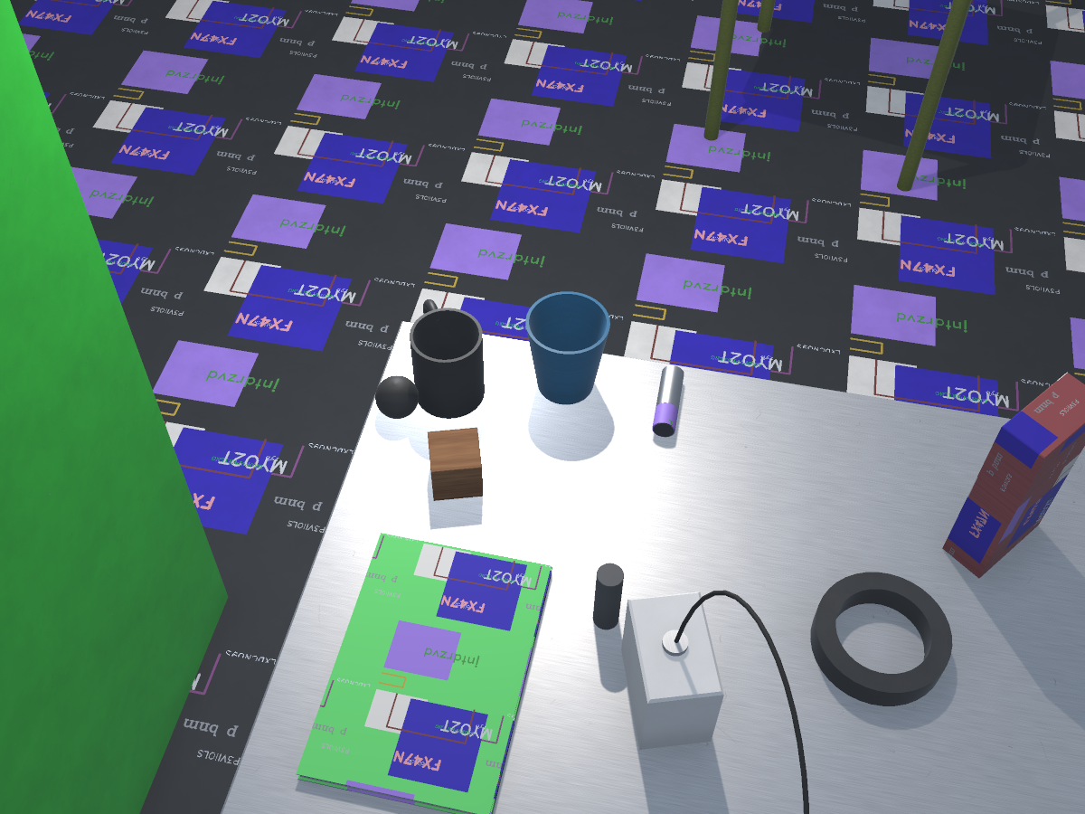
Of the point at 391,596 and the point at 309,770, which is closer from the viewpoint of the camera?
the point at 309,770

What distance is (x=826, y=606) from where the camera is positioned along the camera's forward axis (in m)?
1.021

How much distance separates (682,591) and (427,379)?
29.4 cm

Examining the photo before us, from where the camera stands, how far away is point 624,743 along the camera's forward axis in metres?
0.972

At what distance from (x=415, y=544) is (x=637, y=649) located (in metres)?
0.235

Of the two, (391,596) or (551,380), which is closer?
(391,596)

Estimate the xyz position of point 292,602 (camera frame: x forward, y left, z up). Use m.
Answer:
(1.807, 0.358, -0.281)

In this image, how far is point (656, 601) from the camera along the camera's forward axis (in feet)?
3.124

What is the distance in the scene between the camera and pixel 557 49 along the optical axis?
2.625 meters

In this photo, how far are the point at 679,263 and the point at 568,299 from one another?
3.669ft

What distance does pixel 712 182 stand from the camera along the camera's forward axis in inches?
93.48

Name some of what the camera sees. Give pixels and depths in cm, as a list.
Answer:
- cube (455, 464): 108.0 cm
- cylinder (608, 596): 99.0 cm

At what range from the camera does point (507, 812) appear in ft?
3.074

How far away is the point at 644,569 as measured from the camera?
106.9cm

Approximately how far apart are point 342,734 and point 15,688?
1.516 feet

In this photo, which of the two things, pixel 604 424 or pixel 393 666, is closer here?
pixel 393 666

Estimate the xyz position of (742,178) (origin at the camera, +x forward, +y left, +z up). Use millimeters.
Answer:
(2382, -378, 431)

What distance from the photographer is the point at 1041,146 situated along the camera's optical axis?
245.0 cm
